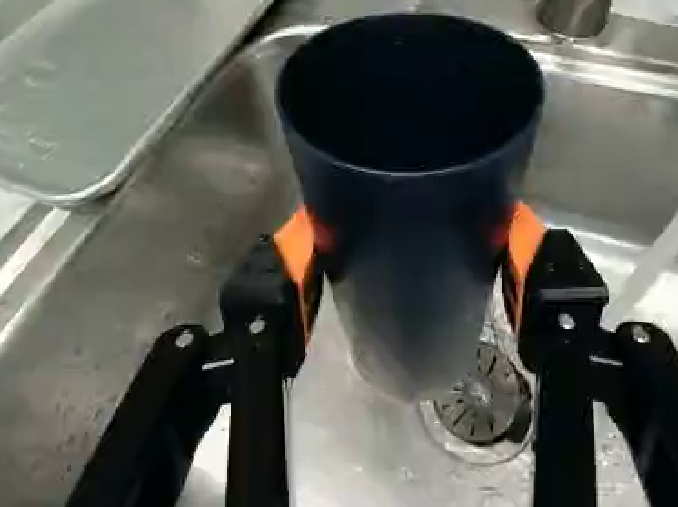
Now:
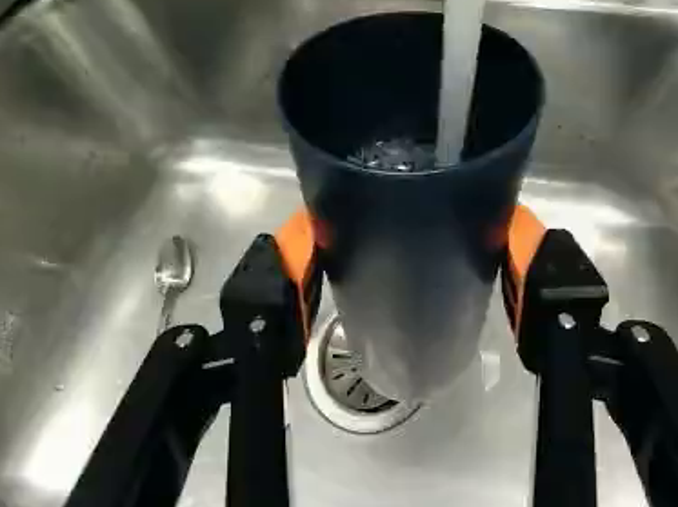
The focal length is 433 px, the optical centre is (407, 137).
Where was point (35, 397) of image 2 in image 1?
hidden
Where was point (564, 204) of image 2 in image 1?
[673, 276]
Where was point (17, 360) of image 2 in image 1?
hidden
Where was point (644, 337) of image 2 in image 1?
on the gripper
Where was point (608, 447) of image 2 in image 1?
out of view
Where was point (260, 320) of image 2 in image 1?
on the gripper
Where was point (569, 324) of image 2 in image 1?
on the gripper
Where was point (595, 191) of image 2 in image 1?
out of view
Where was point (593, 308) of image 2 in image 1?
on the gripper
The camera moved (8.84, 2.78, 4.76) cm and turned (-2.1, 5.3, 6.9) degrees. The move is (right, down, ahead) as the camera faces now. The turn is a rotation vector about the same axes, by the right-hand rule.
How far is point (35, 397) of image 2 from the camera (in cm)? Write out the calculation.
Match in image 1: hidden, so can't triangulate
Depth ≈ 32.5 cm
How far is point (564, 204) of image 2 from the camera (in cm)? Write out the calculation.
Match in image 1: (673, 276)
Lens distortion: small
Corrected for the turn = (673, 276) rotated by (2.1, -5.3, -6.9) degrees = (631, 224)
Parallax in x = 631 − 564 = 67 px
Pixels from centre = 631 − 407 = 224 px
Depth = (focal length × move right − pixels from centre × move ahead) / parallax = (433 × 8.84 − 224 × 4.76) / 67 = (3827.72 − 1066.24) / 67 = 2761.48 / 67 = 41.2 cm
